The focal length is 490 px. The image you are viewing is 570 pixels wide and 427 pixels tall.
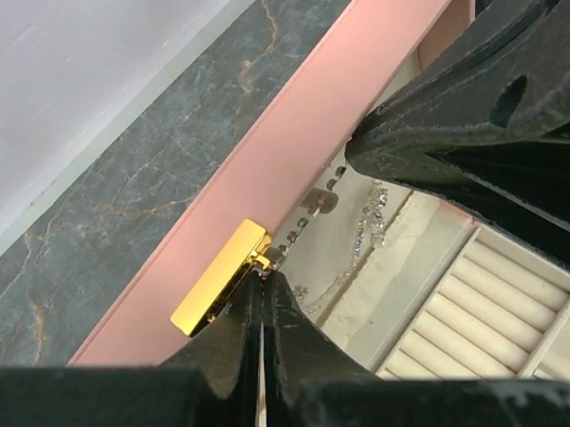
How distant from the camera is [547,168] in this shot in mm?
101

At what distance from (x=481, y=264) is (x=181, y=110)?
28.2cm

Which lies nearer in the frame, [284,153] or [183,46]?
[284,153]

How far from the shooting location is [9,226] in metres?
0.417

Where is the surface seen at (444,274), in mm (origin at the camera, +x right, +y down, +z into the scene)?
(93, 36, 284)

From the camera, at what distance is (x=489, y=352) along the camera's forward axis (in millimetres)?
265

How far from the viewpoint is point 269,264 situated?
0.125 m

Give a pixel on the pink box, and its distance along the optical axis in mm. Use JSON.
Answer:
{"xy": [286, 135], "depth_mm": 134}

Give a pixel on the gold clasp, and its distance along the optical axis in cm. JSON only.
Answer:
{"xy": [221, 280], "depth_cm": 11.4}

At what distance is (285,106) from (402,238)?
173 mm

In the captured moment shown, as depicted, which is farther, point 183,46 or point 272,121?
point 183,46

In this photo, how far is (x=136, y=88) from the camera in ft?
1.453

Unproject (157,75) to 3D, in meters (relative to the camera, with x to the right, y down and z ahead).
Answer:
(-0.119, -0.128, 0.446)

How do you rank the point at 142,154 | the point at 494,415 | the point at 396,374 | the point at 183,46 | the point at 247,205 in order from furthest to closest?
the point at 183,46 → the point at 142,154 → the point at 396,374 → the point at 247,205 → the point at 494,415

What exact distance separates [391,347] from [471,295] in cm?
5.4

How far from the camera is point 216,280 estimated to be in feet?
0.374

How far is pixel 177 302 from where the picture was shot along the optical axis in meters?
0.120

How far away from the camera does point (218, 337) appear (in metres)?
0.092

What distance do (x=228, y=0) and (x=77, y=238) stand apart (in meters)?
0.264
